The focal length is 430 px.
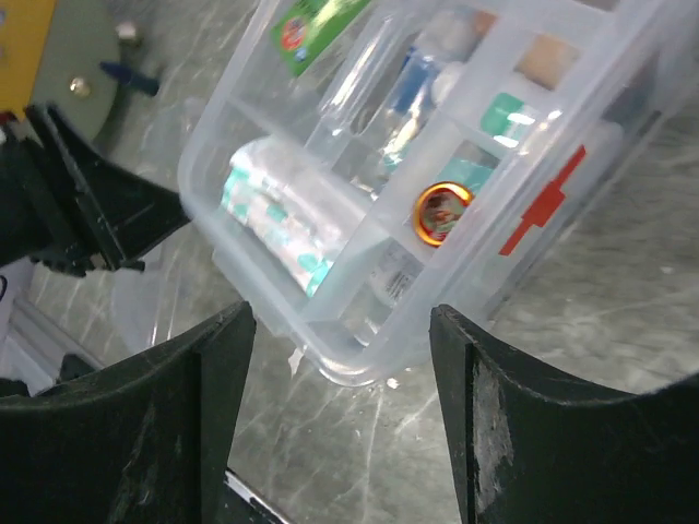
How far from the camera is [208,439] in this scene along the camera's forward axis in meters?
0.106

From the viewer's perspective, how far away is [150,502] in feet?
0.257

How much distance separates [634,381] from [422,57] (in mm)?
189

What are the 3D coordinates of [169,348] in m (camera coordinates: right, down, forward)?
(-0.044, 0.021, 0.100)

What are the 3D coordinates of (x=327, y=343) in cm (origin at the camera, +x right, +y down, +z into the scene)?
(-1.2, 3.4, 17.2)

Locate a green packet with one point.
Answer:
(317, 20)

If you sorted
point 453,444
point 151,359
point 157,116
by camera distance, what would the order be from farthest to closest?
point 157,116 > point 453,444 > point 151,359

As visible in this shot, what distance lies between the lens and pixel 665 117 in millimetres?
219

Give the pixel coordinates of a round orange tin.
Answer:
(441, 211)

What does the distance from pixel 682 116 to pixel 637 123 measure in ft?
0.062

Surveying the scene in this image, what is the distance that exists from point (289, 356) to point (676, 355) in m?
0.251

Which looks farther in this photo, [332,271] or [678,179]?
[678,179]

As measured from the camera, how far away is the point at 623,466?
0.046m

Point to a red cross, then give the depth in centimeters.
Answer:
(543, 207), 19.9 centimeters

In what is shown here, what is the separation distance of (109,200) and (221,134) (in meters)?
0.096

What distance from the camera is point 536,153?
13.2 centimetres

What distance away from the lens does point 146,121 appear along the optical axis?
486mm

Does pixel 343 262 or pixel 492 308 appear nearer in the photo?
pixel 343 262

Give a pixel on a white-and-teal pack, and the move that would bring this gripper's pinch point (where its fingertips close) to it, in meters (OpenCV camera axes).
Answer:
[286,210], offset (-0.028, -0.038, 0.040)

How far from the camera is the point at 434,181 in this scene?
14.9cm

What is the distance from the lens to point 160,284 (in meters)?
0.445
